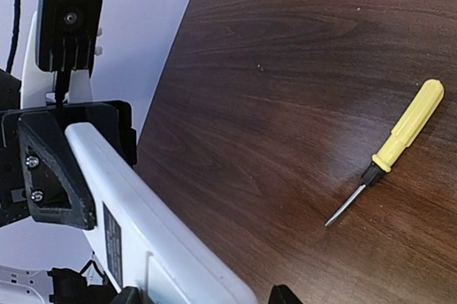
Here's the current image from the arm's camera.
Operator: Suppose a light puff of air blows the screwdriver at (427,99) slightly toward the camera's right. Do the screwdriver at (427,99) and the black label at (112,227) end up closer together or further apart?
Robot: Further apart
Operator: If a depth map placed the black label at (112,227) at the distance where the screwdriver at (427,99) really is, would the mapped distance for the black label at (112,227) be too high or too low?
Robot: Too high
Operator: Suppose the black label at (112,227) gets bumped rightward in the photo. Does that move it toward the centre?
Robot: Yes
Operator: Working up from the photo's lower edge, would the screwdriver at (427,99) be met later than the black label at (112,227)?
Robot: Yes
